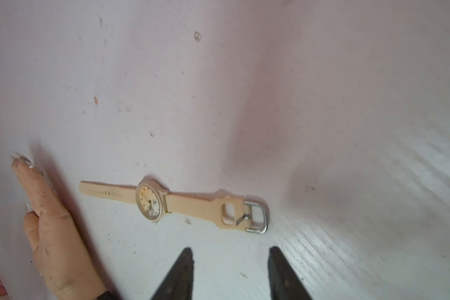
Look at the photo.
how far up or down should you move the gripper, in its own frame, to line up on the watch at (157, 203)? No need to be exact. 1 inch down
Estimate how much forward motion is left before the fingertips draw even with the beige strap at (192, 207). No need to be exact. roughly 2 inches
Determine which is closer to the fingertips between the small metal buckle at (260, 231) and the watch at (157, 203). the small metal buckle
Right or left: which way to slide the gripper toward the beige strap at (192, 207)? left
